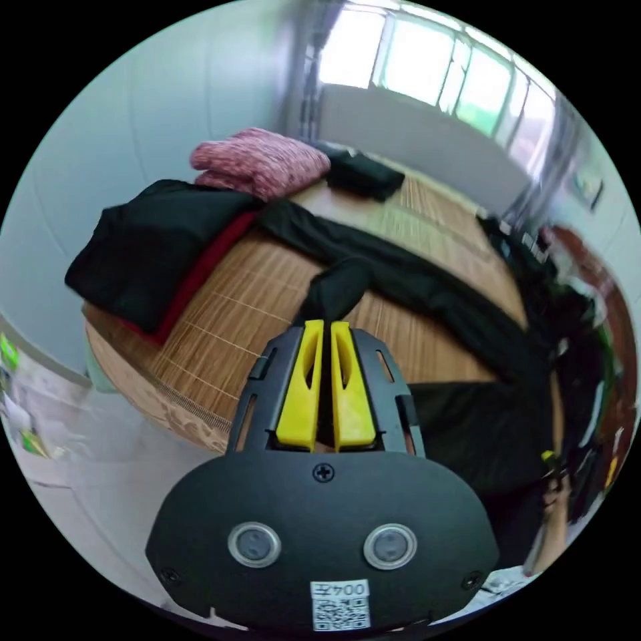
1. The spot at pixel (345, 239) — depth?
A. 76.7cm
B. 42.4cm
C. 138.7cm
B
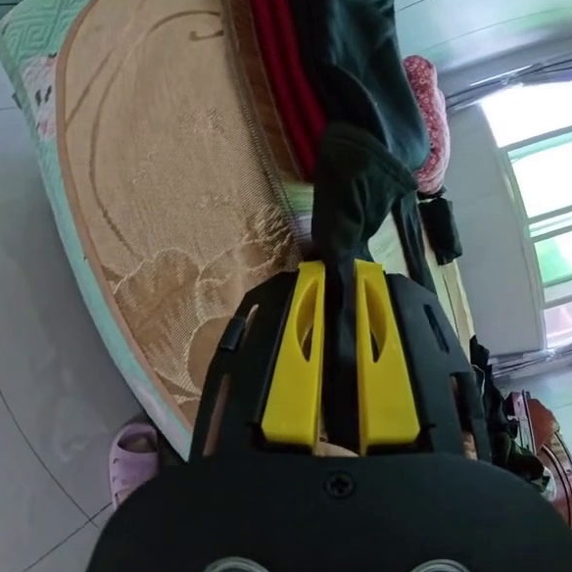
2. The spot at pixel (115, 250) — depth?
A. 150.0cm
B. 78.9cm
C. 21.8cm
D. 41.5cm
C
